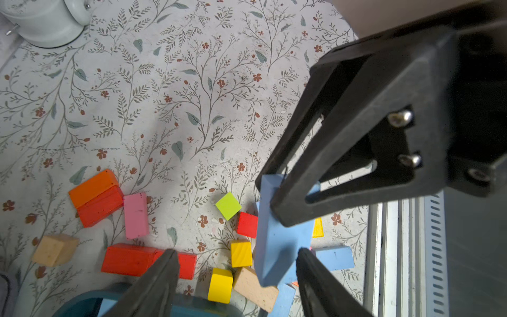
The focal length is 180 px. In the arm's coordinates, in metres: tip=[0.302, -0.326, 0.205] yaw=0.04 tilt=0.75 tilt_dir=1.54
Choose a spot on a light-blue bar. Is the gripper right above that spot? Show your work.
Light-blue bar: pixel (277, 241)
Spot straight below the gripper: (232, 227)
Gap right in the image: about 0.018 m
Gap up in the image: about 0.008 m, ignoring height (the point only appears below the landing spot because of the viewpoint)
Image right, in the arm's axes = (cos(yaw), sin(yaw)) = (cos(0.04), sin(0.04)) = (0.999, 0.040)
Image up, in the arm's axes = (-sin(yaw), cos(yaw)) = (-0.040, 0.999)
Move = gap right * image right + gap up * image up = 0.018 * (0.999, 0.040) + 0.008 * (-0.040, 0.999) = (0.018, 0.009) m
Goal = tip + move = (0.302, -0.326) + (0.018, 0.009) = (0.320, -0.317) m
Distance to move = sqrt(0.018^2 + 0.009^2) = 0.02012 m
Lined up (within 0.02 m)? 0.02012 >= 0.02, so no
